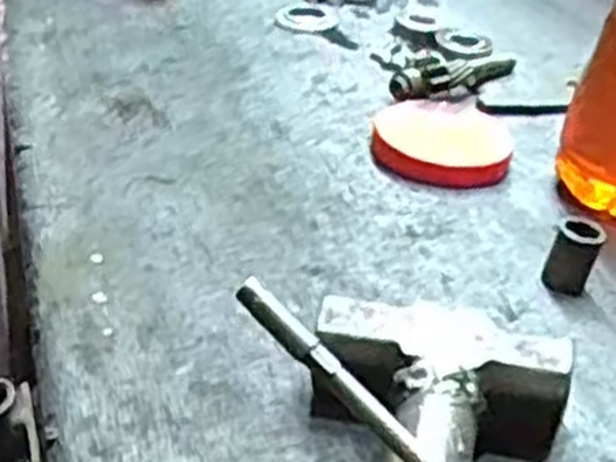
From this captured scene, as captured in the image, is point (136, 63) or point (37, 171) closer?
point (37, 171)

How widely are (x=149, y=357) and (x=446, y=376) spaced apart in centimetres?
14.3

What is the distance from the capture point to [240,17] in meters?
0.835

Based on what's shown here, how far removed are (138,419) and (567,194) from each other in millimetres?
330

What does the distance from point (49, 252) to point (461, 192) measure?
0.254m

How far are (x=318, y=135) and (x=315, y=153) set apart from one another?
0.031 metres

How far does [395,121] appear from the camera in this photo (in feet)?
2.184

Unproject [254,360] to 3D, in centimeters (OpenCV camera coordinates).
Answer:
(-2.6, 6.3, 47.1)

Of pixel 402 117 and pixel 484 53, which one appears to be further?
pixel 484 53

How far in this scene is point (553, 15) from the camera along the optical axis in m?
0.921

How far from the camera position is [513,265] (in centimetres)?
55.0

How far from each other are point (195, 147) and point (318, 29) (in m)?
0.219

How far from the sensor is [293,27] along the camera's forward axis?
822 millimetres

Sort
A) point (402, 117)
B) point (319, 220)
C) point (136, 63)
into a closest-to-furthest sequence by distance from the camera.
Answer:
1. point (319, 220)
2. point (402, 117)
3. point (136, 63)

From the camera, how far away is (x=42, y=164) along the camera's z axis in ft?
1.968

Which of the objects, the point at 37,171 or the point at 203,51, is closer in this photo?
the point at 37,171

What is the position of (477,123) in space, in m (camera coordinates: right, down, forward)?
(0.114, -0.073, 0.668)

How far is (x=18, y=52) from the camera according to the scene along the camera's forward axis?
742 millimetres

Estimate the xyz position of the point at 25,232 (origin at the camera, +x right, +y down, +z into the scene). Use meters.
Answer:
(-0.162, 0.001, 0.546)

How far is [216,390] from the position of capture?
453 millimetres

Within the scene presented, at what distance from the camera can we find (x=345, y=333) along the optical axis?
1.409ft

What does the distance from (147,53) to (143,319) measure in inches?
13.25

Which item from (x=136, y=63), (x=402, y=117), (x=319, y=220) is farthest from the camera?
(x=136, y=63)
